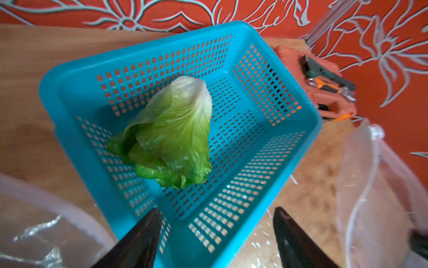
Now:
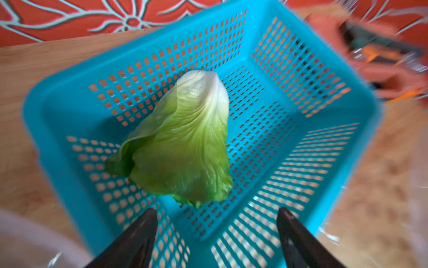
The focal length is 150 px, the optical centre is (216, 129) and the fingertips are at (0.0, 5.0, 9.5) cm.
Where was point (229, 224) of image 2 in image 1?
[205, 206]
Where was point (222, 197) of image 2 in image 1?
[202, 178]
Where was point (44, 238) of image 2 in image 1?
[46, 202]
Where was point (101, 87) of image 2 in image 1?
[106, 78]
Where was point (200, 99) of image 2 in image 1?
[191, 99]
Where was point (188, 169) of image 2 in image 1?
[179, 152]
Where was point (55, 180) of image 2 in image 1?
[70, 149]
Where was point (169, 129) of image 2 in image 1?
[165, 119]
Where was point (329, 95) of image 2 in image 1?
[288, 109]
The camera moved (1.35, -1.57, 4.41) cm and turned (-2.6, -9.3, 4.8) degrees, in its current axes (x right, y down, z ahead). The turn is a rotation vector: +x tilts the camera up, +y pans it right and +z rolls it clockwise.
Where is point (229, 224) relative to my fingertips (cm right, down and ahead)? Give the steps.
In image 1: (205, 206)
Lens distortion: small
Without the rotation = (205, 206) rotated by (2.6, 9.3, -4.8) degrees = (235, 198)
Shift in y = 198 - 224 = -26 px
Pixels from centre = 198 - 129 = 69 px
Depth = (focal length · move down - pixels from centre · move ahead) / shift = (150 · (-1.57) - 69 · 4.41) / (-26) = (-235.5 - 304.29) / (-26) = -539.79 / (-26) = 20.8 cm
Right of the camera ≈ 1.7 cm
Down from the camera ≈ 12.4 cm
Offset = (right, down, depth) - fingertips = (1.7, 12.4, 20.8) - (0.0, 5.0, 9.5) = (1.7, 7.4, 11.3) cm
Between the fingers? no
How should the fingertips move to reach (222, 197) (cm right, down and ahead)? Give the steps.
In image 1: (202, 178)
Lens distortion: small
Without the rotation = (202, 178) rotated by (2.6, 9.3, -4.8) degrees = (230, 171)
Shift in y = 171 - 197 = -26 px
Pixels from centre = 171 - 129 = 42 px
Depth = (focal length · move down - pixels from centre · move ahead) / shift = (150 · (-1.57) - 42 · 4.41) / (-26) = (-235.5 - 185.22) / (-26) = -420.72 / (-26) = 16.2 cm
Right of the camera ≈ 0.7 cm
Down from the camera ≈ 6.9 cm
Offset = (right, down, depth) - fingertips = (0.7, 6.9, 16.2) - (0.0, 5.0, 9.5) = (0.7, 1.9, 6.7) cm
Between the fingers? no
